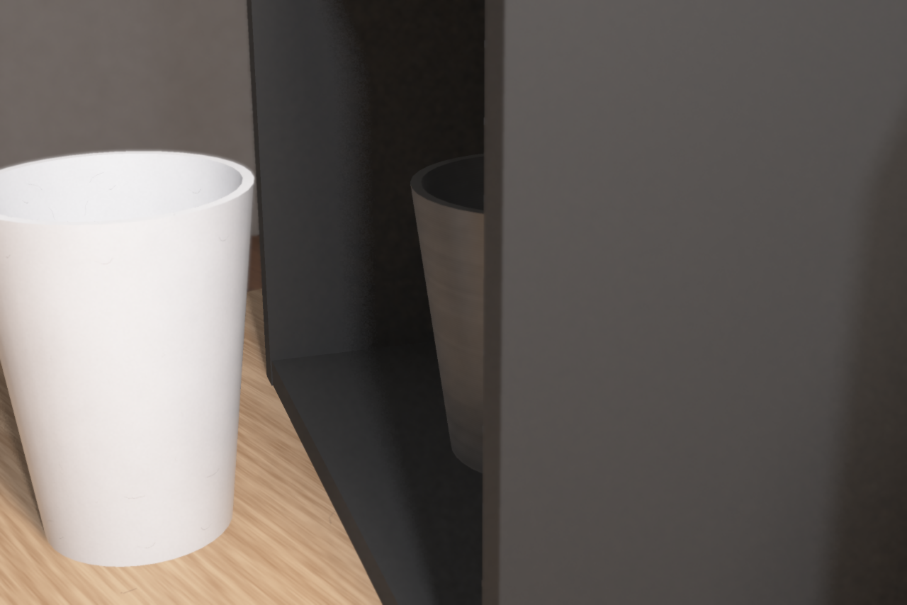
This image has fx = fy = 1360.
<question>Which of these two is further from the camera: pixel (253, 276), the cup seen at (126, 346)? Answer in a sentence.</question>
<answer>The more distant is pixel (253, 276).</answer>
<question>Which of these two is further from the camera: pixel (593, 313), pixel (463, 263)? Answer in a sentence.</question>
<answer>The more distant is pixel (463, 263).</answer>
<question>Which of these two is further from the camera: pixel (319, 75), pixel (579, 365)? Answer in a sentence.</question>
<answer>The more distant is pixel (319, 75).</answer>
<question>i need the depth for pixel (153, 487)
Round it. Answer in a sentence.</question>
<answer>That's 36 centimetres.</answer>
